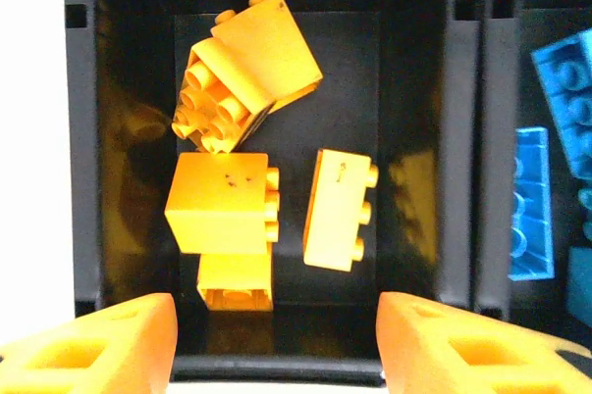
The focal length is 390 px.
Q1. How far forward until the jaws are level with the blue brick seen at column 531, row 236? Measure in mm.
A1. Around 69 millimeters to go.

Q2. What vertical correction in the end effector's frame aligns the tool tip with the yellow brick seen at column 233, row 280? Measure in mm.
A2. Shift 44 millimeters down.

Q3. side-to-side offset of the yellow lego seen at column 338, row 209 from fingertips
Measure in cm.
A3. Approximately 2.6 centimeters to the right.

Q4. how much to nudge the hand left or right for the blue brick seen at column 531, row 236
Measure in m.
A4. Close to 0.113 meters to the right.

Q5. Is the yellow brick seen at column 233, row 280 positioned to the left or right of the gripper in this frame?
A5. Confirmed: left.

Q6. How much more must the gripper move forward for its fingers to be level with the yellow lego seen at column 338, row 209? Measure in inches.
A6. The yellow lego seen at column 338, row 209: 2.6 inches.

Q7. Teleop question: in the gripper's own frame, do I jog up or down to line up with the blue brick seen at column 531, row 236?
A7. The gripper should go down.

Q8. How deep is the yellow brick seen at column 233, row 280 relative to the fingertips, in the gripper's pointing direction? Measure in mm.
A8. The yellow brick seen at column 233, row 280: 60 millimeters.

